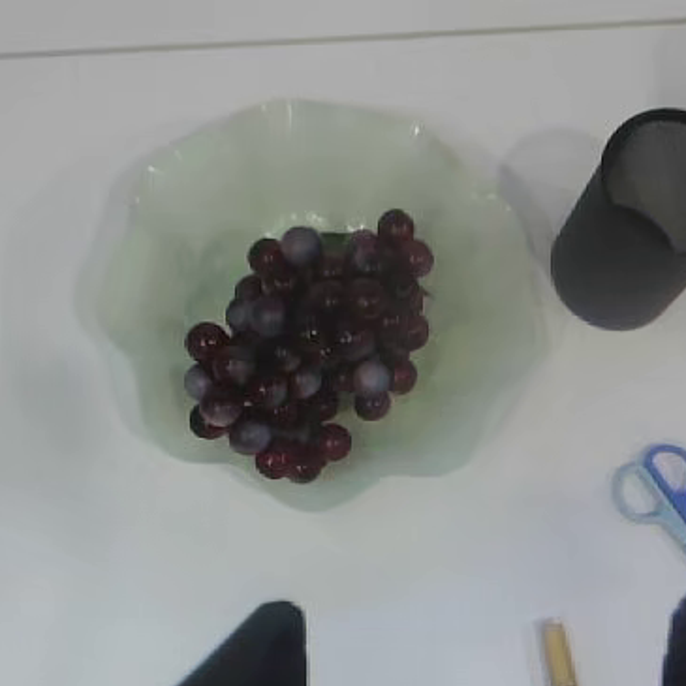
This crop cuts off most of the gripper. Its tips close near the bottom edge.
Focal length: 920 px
Given the gripper's current pointing direction, how far ahead of the fingertips is the grape near (203, 339)? Round it.
approx. 30 cm
How far does the arm still need to advance before the fingertips are even with the pale green plate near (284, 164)? Round it.
approx. 42 cm
In the end effector's frame, what is the left/right and up/down move toward the pale green plate? Round it.
left by 11 cm, then up by 2 cm
side-to-side offset of the grape near (203, 339) from fingertips
Round it.
left by 13 cm
